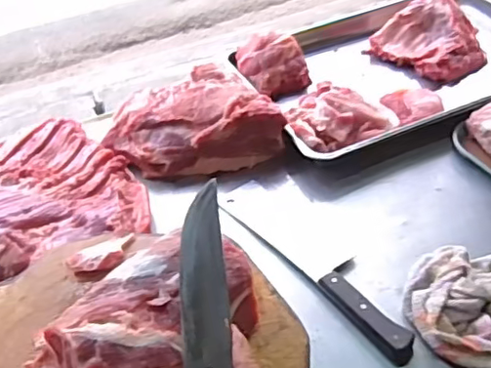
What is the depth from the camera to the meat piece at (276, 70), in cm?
110.5
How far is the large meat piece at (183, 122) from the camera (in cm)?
98.4
